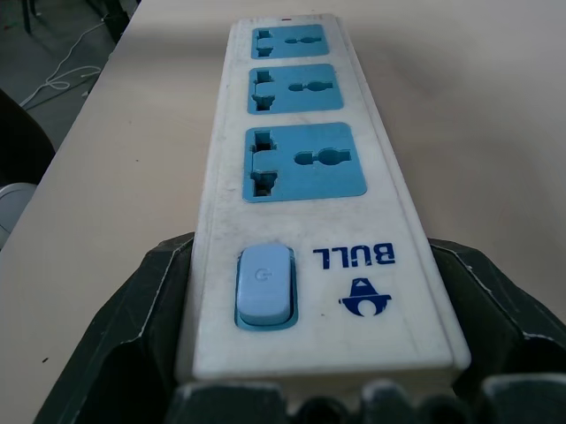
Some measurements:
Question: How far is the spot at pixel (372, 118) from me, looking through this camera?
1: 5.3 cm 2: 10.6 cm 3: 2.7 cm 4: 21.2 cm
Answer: 2

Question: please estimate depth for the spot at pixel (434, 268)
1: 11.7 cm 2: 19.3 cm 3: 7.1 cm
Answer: 3

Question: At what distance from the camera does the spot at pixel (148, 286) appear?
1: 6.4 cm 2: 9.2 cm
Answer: 1

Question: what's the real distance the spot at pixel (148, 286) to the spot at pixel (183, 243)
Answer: 1.7 cm

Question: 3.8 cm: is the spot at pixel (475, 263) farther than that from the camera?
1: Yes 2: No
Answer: 1

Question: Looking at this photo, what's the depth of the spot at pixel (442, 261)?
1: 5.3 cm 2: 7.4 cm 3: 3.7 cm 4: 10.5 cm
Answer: 2

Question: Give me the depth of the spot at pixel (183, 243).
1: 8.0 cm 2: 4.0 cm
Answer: 1

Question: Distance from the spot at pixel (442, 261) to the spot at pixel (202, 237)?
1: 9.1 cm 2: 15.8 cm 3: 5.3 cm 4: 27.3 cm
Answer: 3

